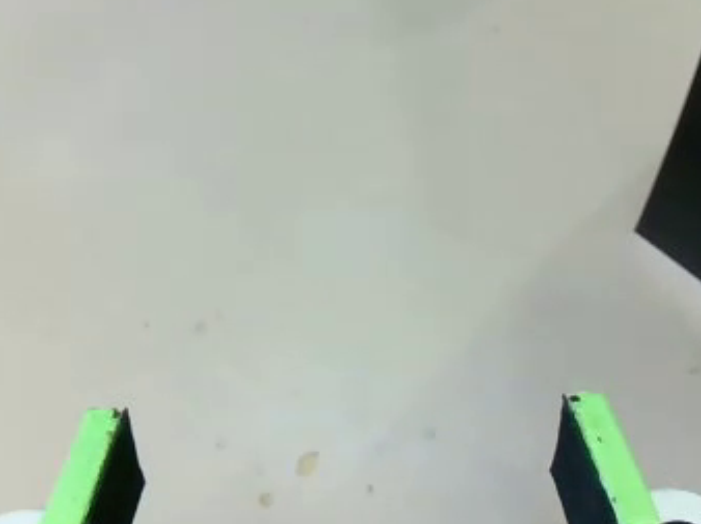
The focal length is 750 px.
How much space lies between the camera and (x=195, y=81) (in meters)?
0.389

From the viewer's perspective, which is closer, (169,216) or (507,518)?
(507,518)

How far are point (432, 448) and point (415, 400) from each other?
0.021 metres

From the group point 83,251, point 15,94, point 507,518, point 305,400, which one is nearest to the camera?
point 507,518

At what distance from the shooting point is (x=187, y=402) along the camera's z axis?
319mm

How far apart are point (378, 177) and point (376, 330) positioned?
74 mm

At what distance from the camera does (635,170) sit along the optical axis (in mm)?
331

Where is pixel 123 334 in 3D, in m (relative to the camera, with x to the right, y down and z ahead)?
(-0.104, 0.034, 0.336)

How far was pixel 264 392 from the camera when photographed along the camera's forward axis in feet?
1.038

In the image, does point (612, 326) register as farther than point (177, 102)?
No

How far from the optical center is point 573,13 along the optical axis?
0.371 m

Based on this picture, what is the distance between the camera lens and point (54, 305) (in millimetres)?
347

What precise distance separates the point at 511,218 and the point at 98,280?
19.5 cm

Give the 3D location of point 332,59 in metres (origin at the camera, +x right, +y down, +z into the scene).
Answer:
(-0.008, -0.105, 0.381)

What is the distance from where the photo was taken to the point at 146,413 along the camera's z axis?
32.0 centimetres

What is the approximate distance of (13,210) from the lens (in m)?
0.374

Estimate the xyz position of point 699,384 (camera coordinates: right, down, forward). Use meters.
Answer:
(0.146, 0.052, 0.290)

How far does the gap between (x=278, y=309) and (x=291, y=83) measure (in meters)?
0.122

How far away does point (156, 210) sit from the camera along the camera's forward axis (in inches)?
14.19

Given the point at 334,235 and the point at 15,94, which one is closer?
the point at 334,235

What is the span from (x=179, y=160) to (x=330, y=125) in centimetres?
7.8

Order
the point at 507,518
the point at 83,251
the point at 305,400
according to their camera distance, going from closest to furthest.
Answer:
the point at 507,518
the point at 305,400
the point at 83,251

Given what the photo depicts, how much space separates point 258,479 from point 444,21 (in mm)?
245
